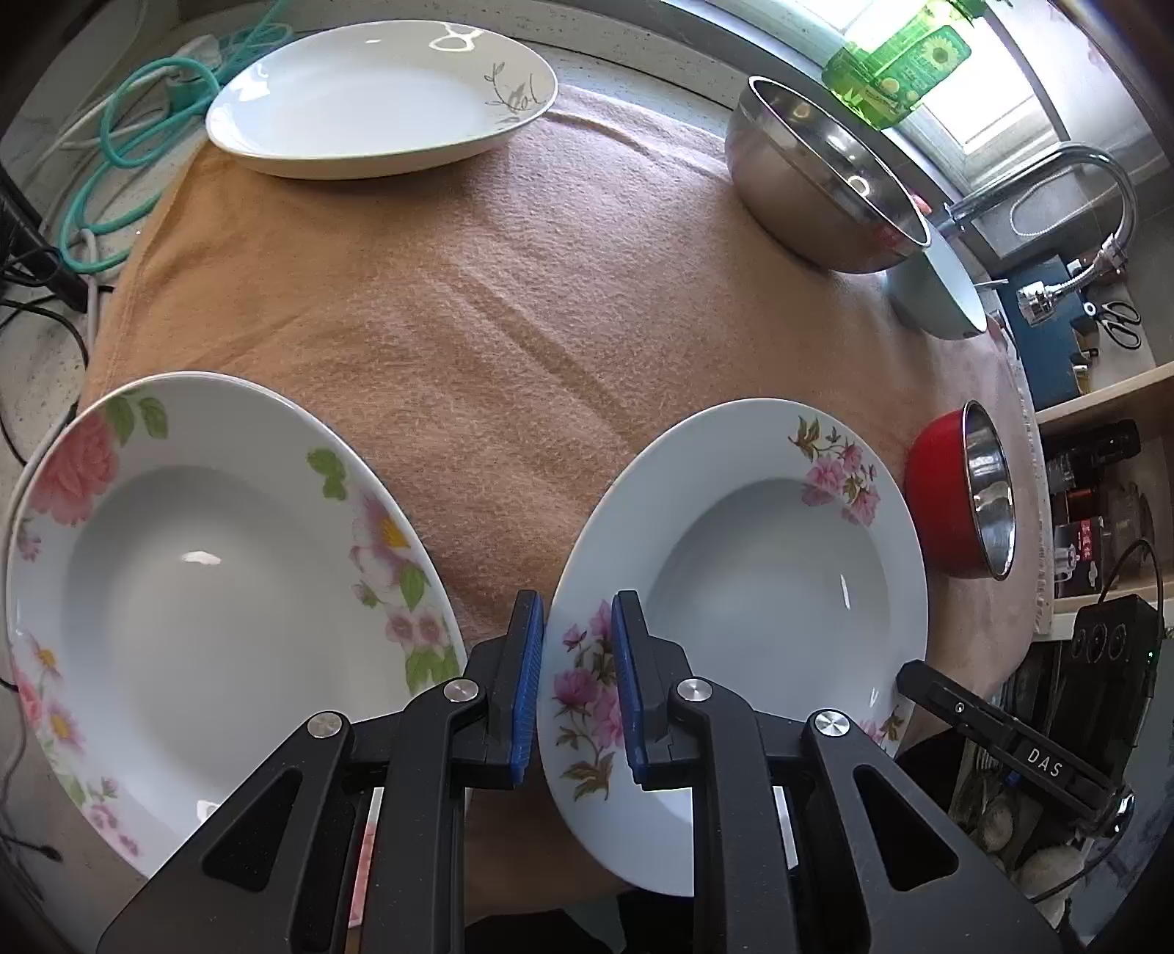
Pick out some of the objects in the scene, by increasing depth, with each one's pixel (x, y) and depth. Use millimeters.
- stainless steel bowl: [818, 190]; 161 mm
- white floral plate: [764, 539]; 166 mm

